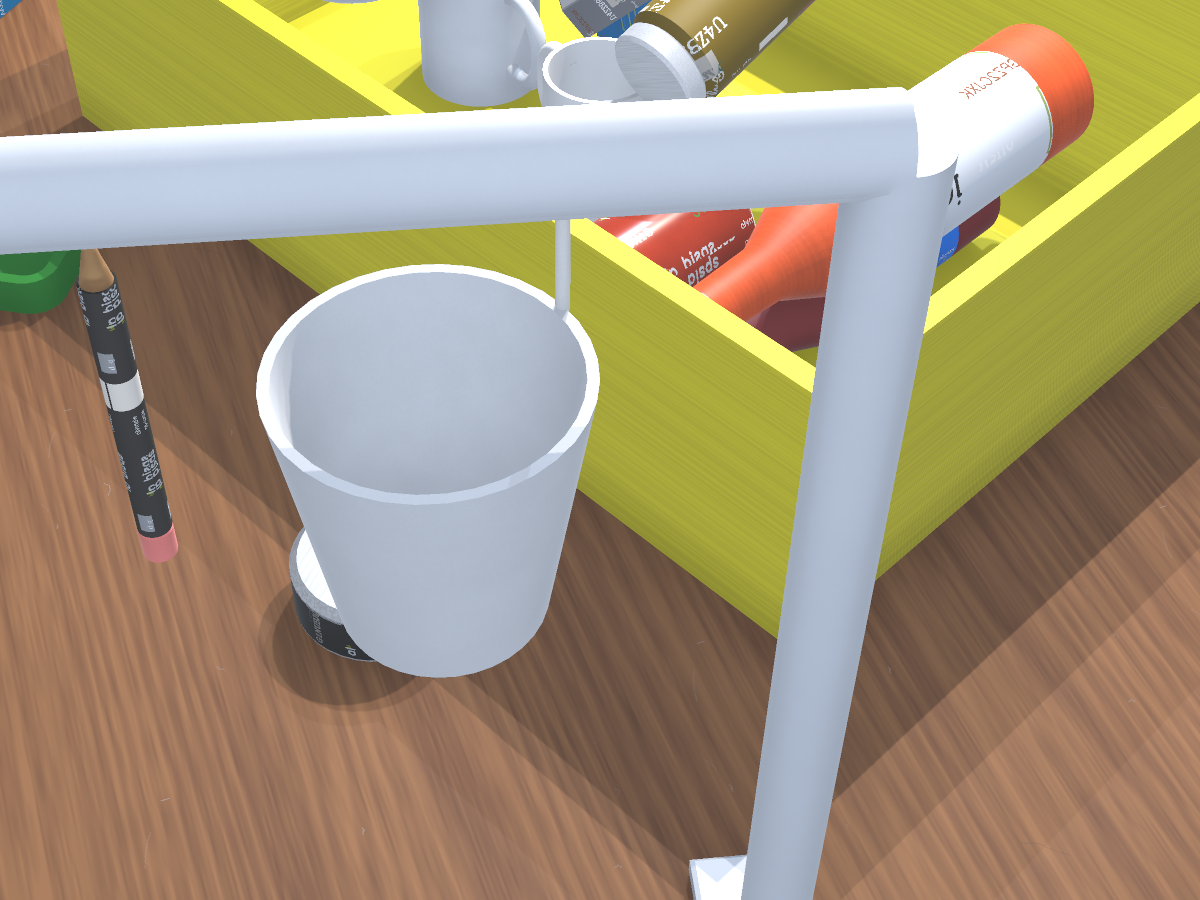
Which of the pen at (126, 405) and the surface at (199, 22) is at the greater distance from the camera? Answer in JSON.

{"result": "surface at (199, 22)"}

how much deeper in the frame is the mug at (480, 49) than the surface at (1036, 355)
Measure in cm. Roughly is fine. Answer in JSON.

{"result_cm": 23}

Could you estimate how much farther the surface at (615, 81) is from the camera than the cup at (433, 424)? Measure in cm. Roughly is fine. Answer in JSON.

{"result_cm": 62}

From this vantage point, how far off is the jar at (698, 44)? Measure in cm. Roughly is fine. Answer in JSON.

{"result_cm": 100}

